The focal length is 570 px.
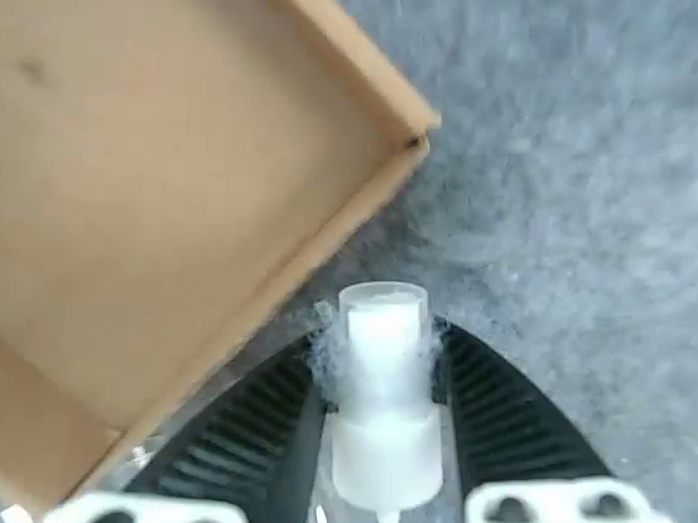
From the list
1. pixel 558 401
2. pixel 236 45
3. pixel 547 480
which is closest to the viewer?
pixel 547 480

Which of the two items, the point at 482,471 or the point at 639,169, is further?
the point at 639,169

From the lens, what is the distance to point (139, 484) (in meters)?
0.087

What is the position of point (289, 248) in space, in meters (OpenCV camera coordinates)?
(-0.017, -0.004, 0.167)

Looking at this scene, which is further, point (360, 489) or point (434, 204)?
point (434, 204)

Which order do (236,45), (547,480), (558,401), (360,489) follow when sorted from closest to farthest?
(547,480) → (360,489) → (236,45) → (558,401)

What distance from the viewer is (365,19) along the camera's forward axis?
14.8 centimetres

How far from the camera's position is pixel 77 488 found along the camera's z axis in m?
0.161

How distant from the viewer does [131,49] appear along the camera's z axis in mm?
153

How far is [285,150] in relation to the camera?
158 mm

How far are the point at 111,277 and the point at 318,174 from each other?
0.070 metres

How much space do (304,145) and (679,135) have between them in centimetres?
10.2

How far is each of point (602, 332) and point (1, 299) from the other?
0.598ft

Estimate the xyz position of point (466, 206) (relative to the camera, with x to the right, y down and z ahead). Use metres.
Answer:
(0.034, -0.016, 0.162)

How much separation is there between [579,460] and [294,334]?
10.6 centimetres

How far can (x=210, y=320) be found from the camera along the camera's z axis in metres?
0.176

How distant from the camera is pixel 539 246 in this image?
6.47 inches

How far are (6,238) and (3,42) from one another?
0.055 m

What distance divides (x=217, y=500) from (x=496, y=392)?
0.052m

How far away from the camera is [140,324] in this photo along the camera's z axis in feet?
0.581

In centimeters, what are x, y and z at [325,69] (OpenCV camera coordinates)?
(-0.6, -5.1, 15.1)

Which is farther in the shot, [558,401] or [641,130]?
[558,401]

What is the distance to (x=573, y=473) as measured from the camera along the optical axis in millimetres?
83
